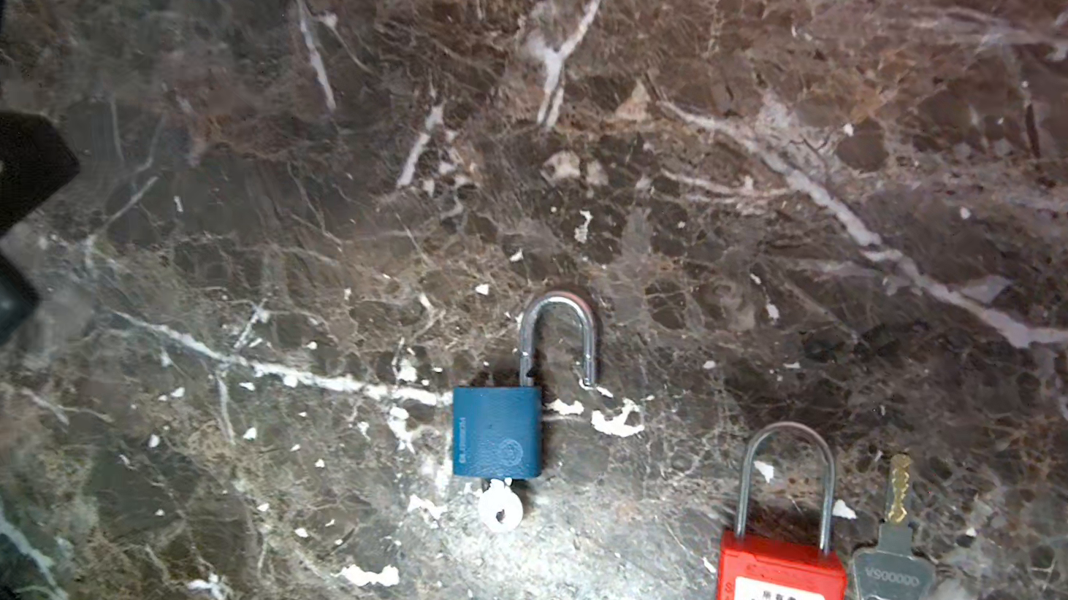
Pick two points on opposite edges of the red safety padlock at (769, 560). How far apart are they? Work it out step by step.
Actual size: about 3.8 cm
Opposite edges: (720, 556), (844, 568)
Apparent size = sqrt((844 - 720)^2 + (568 - 556)^2) = 125 px
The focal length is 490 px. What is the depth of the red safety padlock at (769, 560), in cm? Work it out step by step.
Depth = focal length * actual size / apparent size = 490 * 3.8 / 125 = 14.9 cm
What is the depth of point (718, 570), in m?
0.185
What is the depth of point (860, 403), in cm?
17.2
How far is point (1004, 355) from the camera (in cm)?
16.0
